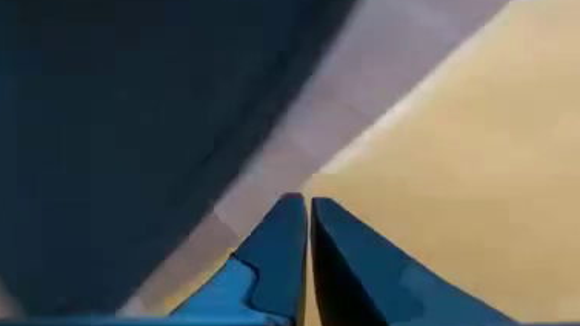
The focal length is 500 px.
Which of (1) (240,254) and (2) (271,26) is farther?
(2) (271,26)

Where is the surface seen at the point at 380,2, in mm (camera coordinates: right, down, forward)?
(43, -76, 234)

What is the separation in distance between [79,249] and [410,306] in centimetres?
17.2

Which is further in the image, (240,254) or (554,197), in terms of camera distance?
(554,197)

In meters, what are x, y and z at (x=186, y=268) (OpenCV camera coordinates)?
(-0.041, 0.041, 0.196)

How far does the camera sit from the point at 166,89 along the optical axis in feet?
0.74

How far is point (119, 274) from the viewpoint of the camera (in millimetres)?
197

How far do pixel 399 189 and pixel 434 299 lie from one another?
13.8 centimetres

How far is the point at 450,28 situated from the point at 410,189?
8.0cm

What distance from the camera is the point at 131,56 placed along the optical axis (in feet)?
0.77

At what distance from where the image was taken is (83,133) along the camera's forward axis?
22.1cm

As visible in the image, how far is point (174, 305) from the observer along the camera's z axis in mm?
191

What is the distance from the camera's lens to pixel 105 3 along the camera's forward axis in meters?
0.25

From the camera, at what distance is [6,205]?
0.21 m

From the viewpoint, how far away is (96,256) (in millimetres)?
200

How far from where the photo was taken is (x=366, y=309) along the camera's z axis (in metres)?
0.07

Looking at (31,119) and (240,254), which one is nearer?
(240,254)

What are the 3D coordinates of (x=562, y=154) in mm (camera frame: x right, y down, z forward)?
(106, -4, 200)

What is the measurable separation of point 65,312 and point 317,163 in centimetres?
11.5

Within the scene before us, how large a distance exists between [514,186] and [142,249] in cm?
14.8

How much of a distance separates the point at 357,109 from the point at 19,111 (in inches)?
6.21
